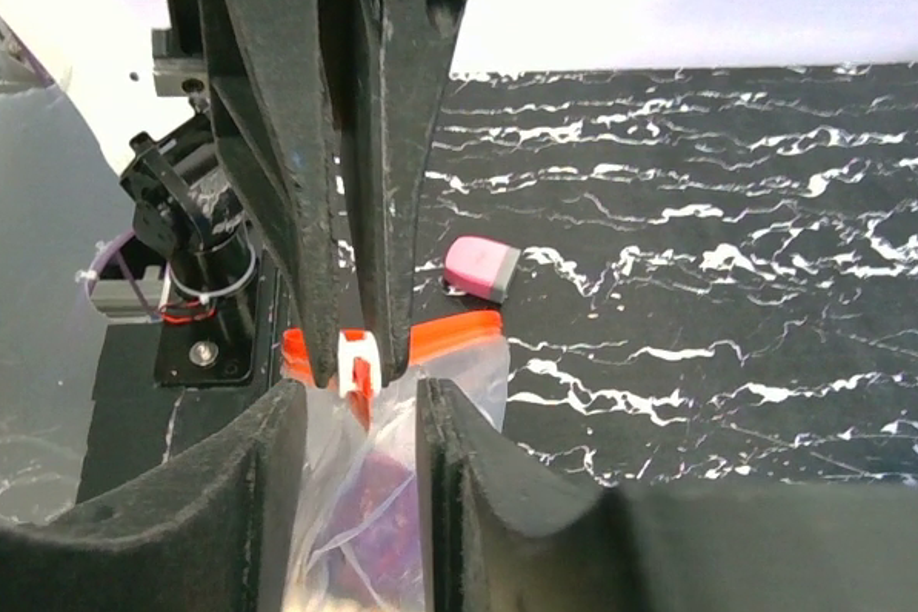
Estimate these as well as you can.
For the small pink block, the width is 0.053 metres.
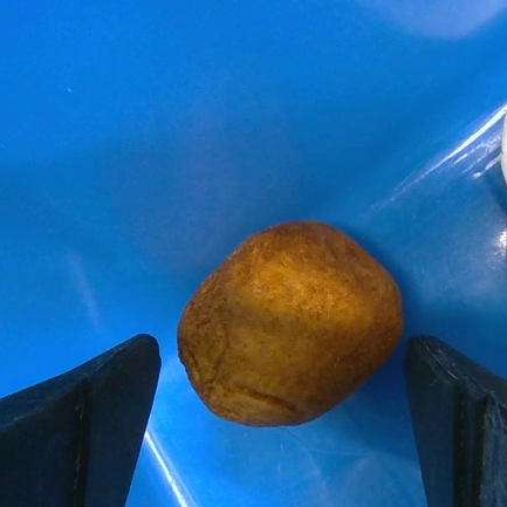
For the yellow oval fruit, the width is 0.060 metres.
